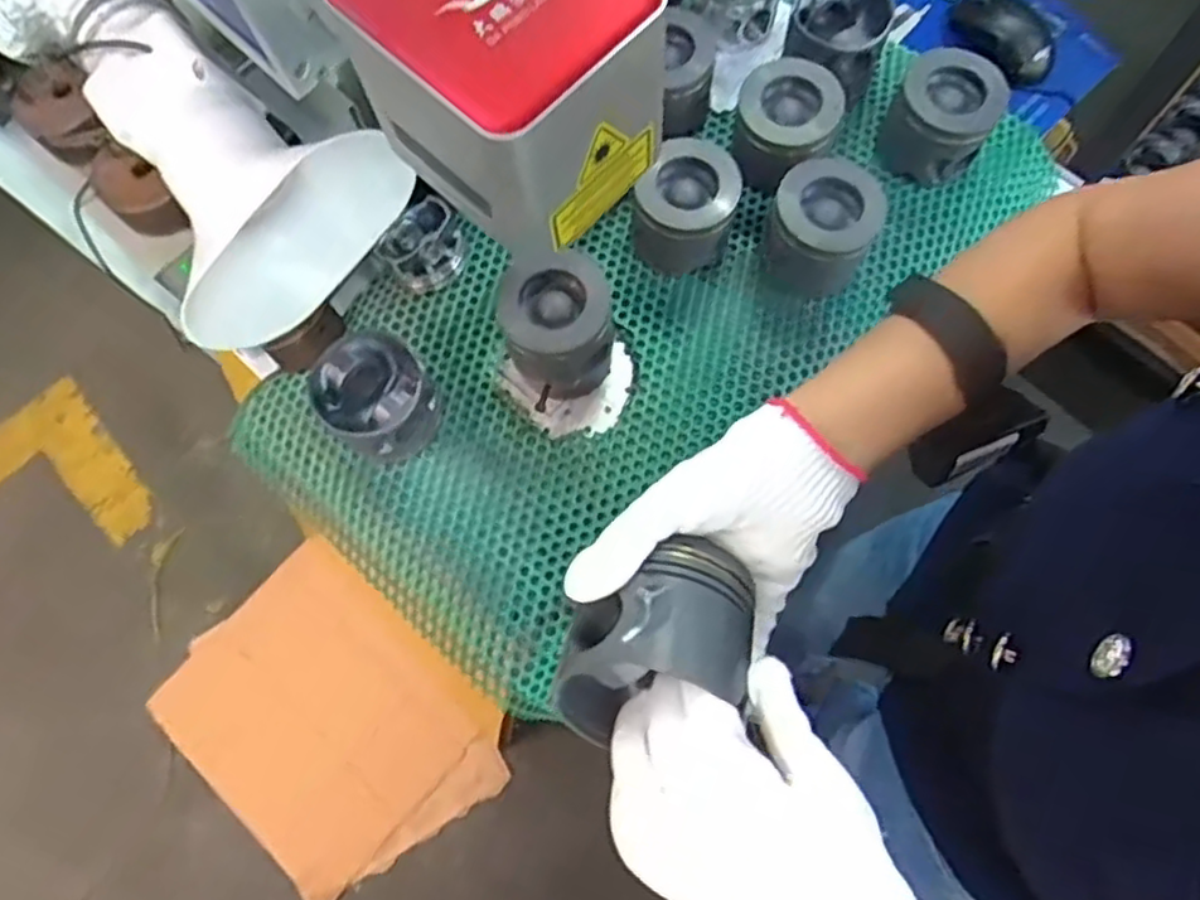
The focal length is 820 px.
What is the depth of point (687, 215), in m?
0.675
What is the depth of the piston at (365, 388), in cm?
67.6
